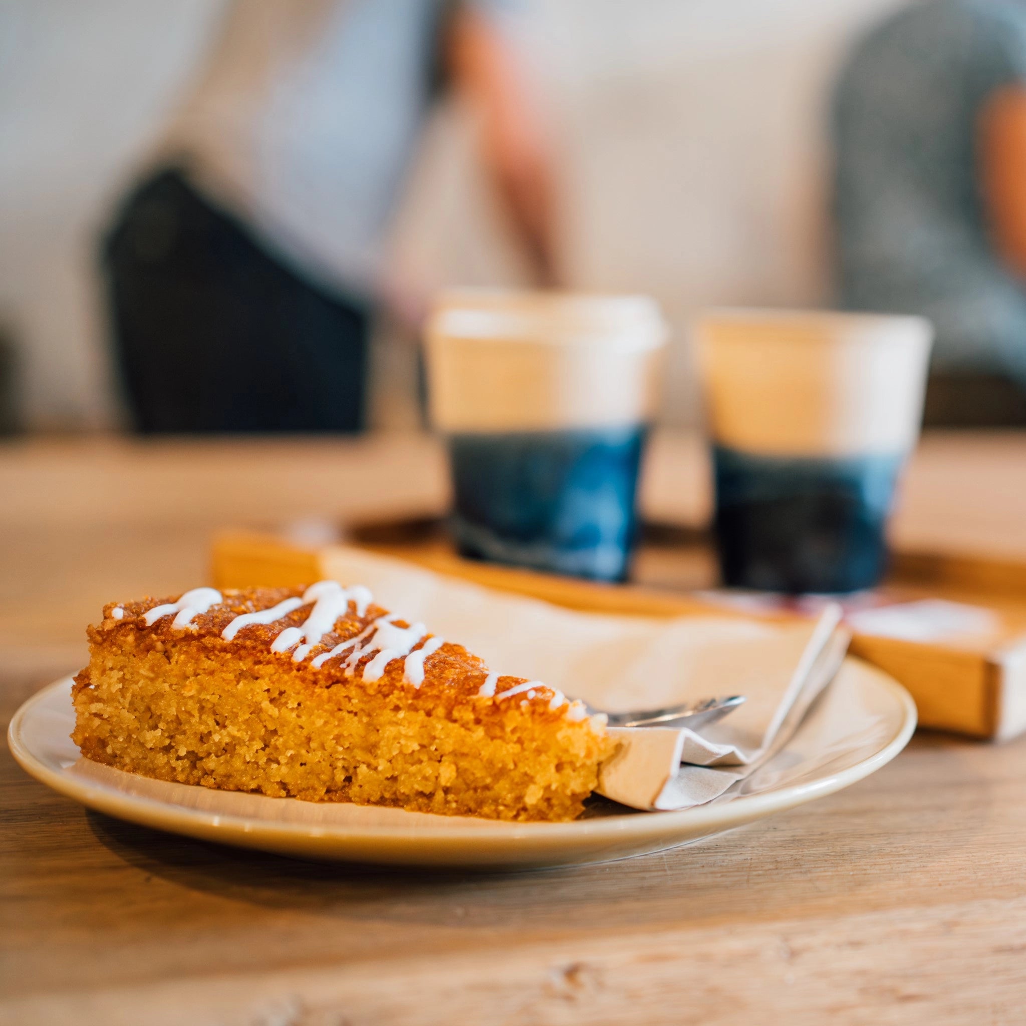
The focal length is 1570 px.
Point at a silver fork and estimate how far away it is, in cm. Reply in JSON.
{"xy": [675, 713], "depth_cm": 35.7}
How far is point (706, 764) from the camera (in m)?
0.329
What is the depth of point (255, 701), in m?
0.342
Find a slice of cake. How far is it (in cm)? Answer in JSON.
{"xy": [326, 708], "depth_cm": 33.7}
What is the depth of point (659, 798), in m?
0.310
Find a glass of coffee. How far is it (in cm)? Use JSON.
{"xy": [545, 424], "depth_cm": 50.7}
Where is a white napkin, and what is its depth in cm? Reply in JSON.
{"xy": [630, 673], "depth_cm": 39.1}
